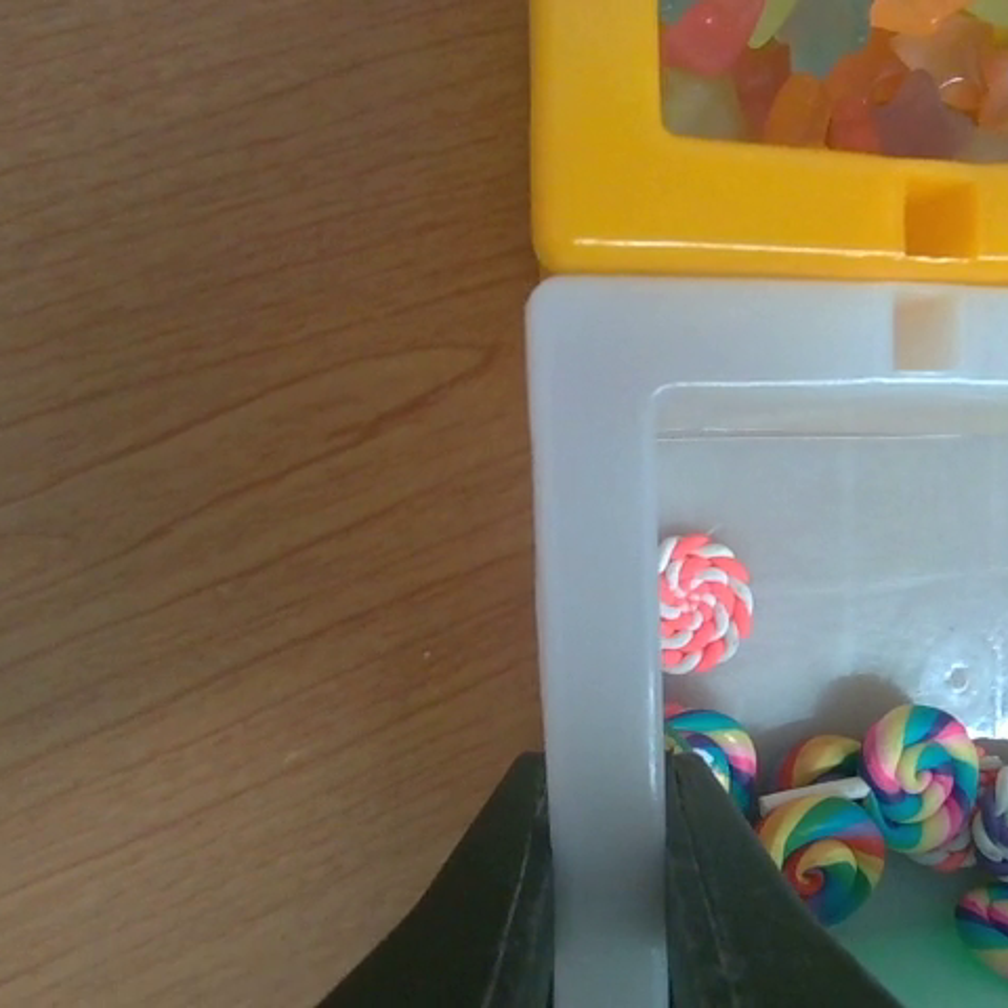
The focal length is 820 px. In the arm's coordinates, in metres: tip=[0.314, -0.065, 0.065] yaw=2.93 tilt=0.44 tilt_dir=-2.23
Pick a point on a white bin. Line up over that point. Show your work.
White bin: at (1000, 505)
Where the gripper would land: (613, 804)
Gap right in the image ≈ 0.091 m
Gap up in the image ≈ 0.033 m
Image right, in the arm's axes = (cos(yaw), sin(yaw)) = (cos(2.93), sin(2.93)) = (-0.978, 0.210)
Image up, in the arm's axes = (-sin(yaw), cos(yaw)) = (-0.210, -0.978)
Move = gap right · image right + gap up · image up = 0.091 · (-0.978, 0.210) + 0.033 · (-0.210, -0.978) = (-0.096, -0.013) m
Goal = tip + move = (0.314, -0.065) + (-0.096, -0.013) = (0.218, -0.078) m
Length of the move = √((-0.096)² + (-0.013)²) = 0.097 m
Lined up already (within 0.02 m)? 0.097 ≥ 0.02, so no
